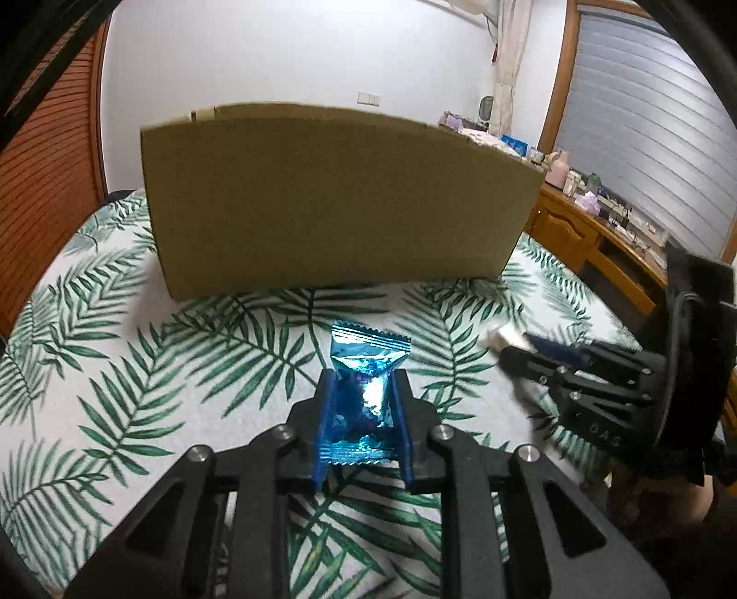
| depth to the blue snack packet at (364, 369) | 12.2 cm |
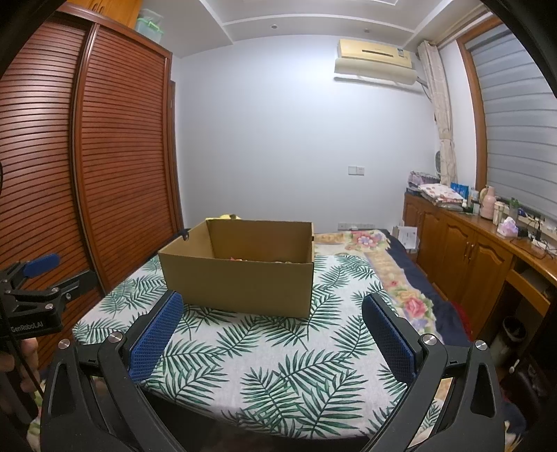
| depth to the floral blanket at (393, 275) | 96.3 cm |
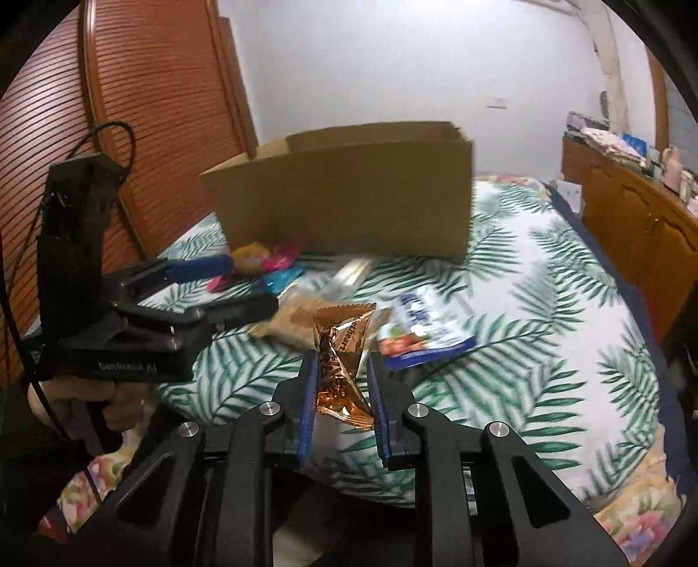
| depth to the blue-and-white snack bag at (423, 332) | 17.9 cm |
